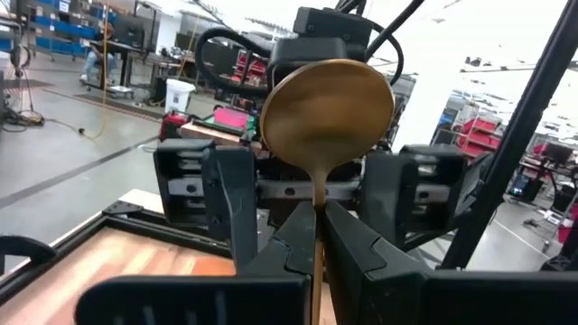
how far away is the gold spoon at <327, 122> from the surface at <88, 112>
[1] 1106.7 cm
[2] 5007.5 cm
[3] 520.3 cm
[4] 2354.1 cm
[3]
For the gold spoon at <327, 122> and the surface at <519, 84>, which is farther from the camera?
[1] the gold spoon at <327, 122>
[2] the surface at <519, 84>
[2]
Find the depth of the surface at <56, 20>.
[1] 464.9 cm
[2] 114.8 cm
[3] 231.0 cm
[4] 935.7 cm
[1]
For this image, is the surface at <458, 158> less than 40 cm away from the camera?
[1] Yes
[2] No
[1]
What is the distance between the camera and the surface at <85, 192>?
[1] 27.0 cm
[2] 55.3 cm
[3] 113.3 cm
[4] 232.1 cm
[4]
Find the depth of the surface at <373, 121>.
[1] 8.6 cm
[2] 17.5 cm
[1]
